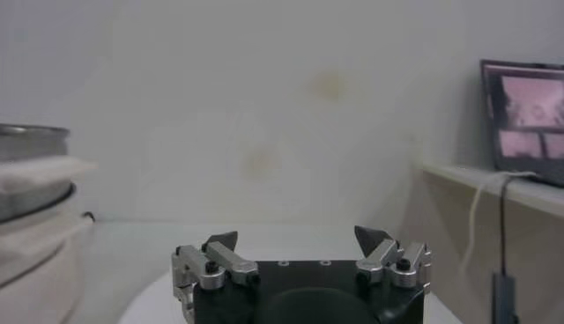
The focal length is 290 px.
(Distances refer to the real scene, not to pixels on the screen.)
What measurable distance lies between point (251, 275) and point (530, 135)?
2.514ft

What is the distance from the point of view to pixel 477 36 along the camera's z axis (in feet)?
2.289

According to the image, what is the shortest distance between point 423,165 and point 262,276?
0.672m

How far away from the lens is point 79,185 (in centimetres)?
62.8

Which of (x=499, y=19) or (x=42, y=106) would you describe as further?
(x=499, y=19)

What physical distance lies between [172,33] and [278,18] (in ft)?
0.752

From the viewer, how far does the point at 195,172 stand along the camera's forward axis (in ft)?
2.154

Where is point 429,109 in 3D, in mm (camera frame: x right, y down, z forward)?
(356, -142, 707)

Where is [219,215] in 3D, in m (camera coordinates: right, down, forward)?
(-0.149, 0.111, 0.674)

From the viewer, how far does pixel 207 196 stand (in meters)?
0.667

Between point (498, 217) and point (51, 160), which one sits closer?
point (51, 160)

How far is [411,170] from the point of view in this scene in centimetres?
71.9

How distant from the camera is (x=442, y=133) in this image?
0.717m

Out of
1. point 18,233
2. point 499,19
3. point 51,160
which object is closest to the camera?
point 18,233

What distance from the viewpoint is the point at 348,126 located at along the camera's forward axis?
688 millimetres

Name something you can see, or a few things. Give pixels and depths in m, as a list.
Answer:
- steamer (31,177): 0.235 m
- laptop (523,119): 0.653 m

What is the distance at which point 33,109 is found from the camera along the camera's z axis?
0.594m

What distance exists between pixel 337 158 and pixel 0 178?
1.919ft
